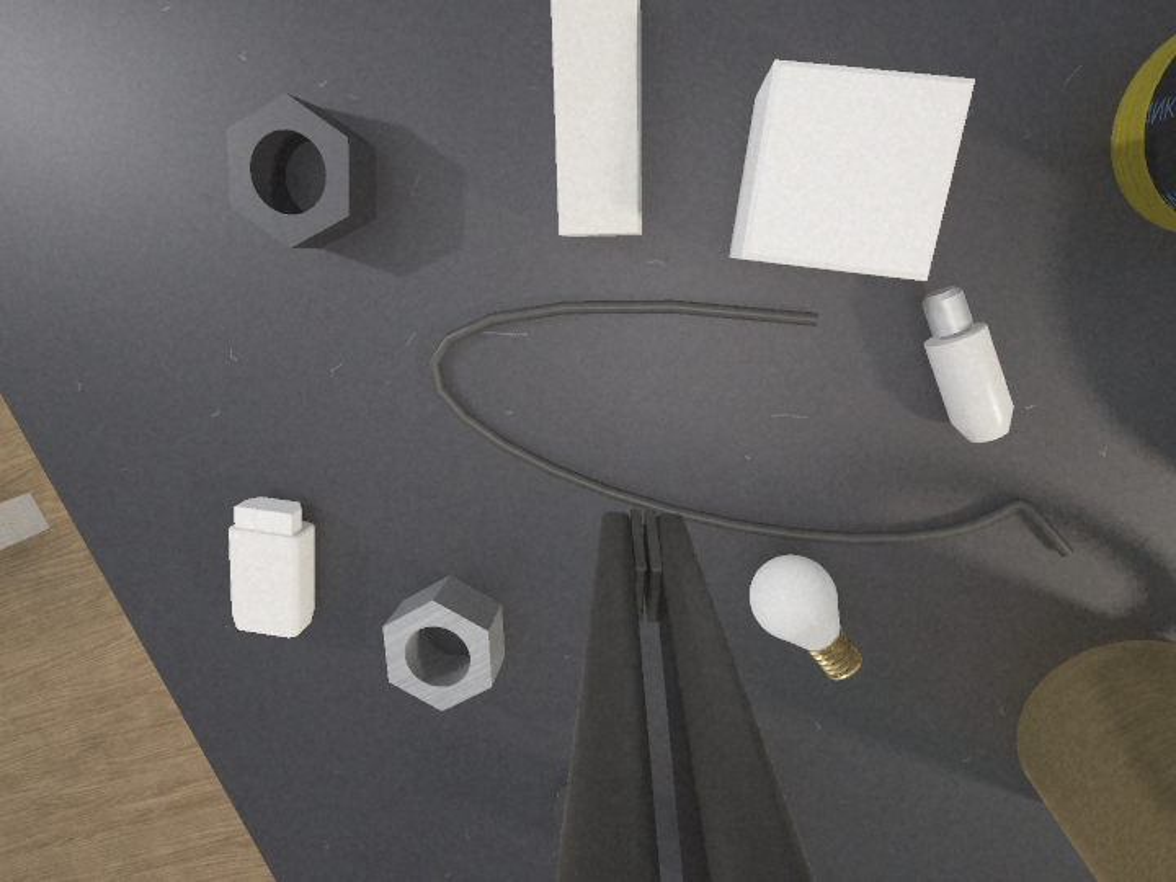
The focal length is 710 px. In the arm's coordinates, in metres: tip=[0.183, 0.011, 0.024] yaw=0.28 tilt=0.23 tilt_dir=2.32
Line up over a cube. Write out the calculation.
Cube: pixel (848, 169)
Where the gripper would land: (652, 444)
Offset right in the picture ≈ 0.045 m
Offset up in the picture ≈ 0.085 m
Picture right, in the arm's axes = (cos(yaw), sin(yaw)) = (cos(0.28), sin(0.28)) = (0.961, 0.276)
Picture up, in the arm's axes = (-sin(yaw), cos(yaw)) = (-0.276, 0.961)
Move = offset right · picture right + offset up · picture up = 0.045 · (0.961, 0.276) + 0.085 · (-0.276, 0.961) = (0.020, 0.094) m
Target = tip + move = (0.183, 0.011) + (0.020, 0.094) = (0.203, 0.105) m
Distance to move = √(0.020² + 0.094²) = 0.096 m
Lined up to begin with (within 0.02 m)? 0.096 ≥ 0.02, so no
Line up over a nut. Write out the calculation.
Nut: pixel (435, 665)
Where the gripper would land: (652, 444)
Offset right in the picture ≈ -0.076 m
Offset up in the picture ≈ -0.087 m
Picture right, in the arm's axes = (cos(yaw), sin(yaw)) = (cos(0.28), sin(0.28)) = (0.961, 0.276)
Picture up, in the arm's axes = (-sin(yaw), cos(yaw)) = (-0.276, 0.961)
Move = offset right · picture right + offset up · picture up = -0.076 · (0.961, 0.276) + (-0.087) · (-0.276, 0.961) = (-0.049, -0.105) m
Target = tip + move = (0.183, 0.011) + (-0.049, -0.105) = (0.134, -0.094) m
Distance to move = √((-0.049)² + (-0.105)²) = 0.116 m
Lined up to begin with (within 0.02 m)? 0.116 ≥ 0.02, so no
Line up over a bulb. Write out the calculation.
Bulb: pixel (804, 611)
Where the gripper would land: (652, 444)
Offset right in the picture ≈ 0.051 m
Offset up in the picture ≈ -0.044 m
Picture right, in the arm's axes = (cos(yaw), sin(yaw)) = (cos(0.28), sin(0.28)) = (0.961, 0.276)
Picture up, in the arm's axes = (-sin(yaw), cos(yaw)) = (-0.276, 0.961)
Move = offset right · picture right + offset up · picture up = 0.051 · (0.961, 0.276) + (-0.044) · (-0.276, 0.961) = (0.061, -0.028) m
Target = tip + move = (0.183, 0.011) + (0.061, -0.028) = (0.244, -0.017) m
Distance to move = √(0.061² + (-0.028)²) = 0.067 m
Lined up to begin with (within 0.02 m)? 0.067 ≥ 0.02, so no
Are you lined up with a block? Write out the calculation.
Block: pixel (598, 116)
Where the gripper would land: (652, 444)
Offset right in the picture ≈ -0.018 m
Offset up in the picture ≈ 0.101 m
Picture right, in the arm's axes = (cos(yaw), sin(yaw)) = (cos(0.28), sin(0.28)) = (0.961, 0.276)
Picture up, in the arm's axes = (-sin(yaw), cos(yaw)) = (-0.276, 0.961)
Move = offset right · picture right + offset up · picture up = -0.018 · (0.961, 0.276) + 0.101 · (-0.276, 0.961) = (-0.045, 0.092) m
Target = tip + move = (0.183, 0.011) + (-0.045, 0.092) = (0.138, 0.103) m
Distance to move = √((-0.045)² + 0.092²) = 0.102 m
Lined up (within 0.02 m)? 0.102 ≥ 0.02, so no
